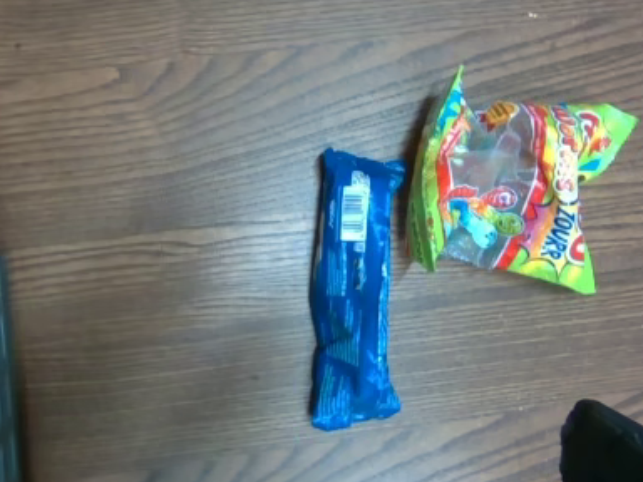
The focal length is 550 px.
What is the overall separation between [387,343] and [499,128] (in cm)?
16.8

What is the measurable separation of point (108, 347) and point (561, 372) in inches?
12.96

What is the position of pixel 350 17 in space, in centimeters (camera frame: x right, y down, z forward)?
(2.1, -16.7, 40.8)

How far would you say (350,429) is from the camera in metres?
0.392

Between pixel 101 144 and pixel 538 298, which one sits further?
pixel 538 298

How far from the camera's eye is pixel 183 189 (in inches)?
15.05

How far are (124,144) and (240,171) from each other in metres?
0.085

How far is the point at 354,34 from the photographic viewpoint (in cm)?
40.8

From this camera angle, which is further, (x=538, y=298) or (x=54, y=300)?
(x=538, y=298)

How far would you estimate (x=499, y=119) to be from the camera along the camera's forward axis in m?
0.388

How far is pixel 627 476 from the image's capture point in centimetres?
8.2

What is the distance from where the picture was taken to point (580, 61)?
1.422ft

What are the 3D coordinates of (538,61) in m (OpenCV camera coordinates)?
(0.163, -0.137, 0.428)

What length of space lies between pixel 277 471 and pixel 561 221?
261 mm

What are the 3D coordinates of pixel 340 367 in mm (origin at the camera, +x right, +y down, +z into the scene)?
(12, 85, 371)

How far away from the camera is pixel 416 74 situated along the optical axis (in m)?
0.413

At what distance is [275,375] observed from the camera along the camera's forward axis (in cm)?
38.5

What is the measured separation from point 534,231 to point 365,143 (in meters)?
0.132

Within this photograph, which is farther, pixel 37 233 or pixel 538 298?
pixel 538 298

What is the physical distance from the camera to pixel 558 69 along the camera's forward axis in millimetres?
430

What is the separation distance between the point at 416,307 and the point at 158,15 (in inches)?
11.18
